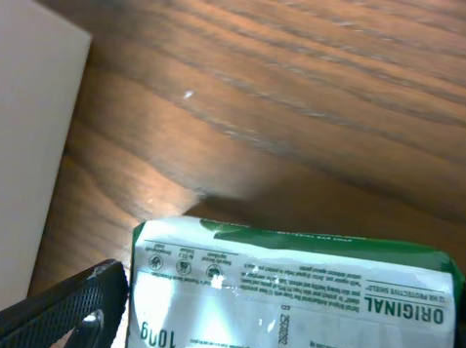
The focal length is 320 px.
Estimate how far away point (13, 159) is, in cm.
10.7
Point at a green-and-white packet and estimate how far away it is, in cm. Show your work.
Location: (243, 288)
Endpoints: (131, 283), (462, 283)
Size in the image = 462 - 131 = 331 px
Real size: about 8.4 cm
Depth = focal length * real size / size in the image = 320 * 8.4 / 331 = 8.1 cm
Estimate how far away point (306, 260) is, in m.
0.079
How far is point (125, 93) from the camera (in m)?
0.123
